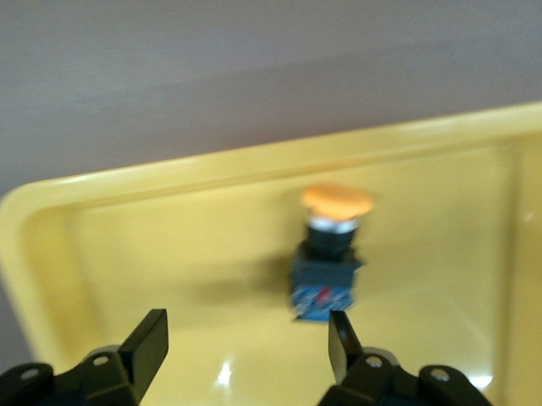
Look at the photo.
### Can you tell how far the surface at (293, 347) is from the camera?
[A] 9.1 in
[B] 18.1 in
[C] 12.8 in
[A]

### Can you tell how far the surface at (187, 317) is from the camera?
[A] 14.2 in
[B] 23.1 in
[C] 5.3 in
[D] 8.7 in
[D]

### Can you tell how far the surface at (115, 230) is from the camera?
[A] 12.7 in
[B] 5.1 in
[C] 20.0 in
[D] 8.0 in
[D]

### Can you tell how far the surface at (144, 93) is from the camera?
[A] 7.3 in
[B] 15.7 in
[A]

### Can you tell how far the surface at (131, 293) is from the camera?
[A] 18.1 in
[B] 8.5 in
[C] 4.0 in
[B]

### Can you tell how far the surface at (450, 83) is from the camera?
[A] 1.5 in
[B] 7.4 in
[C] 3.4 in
[B]

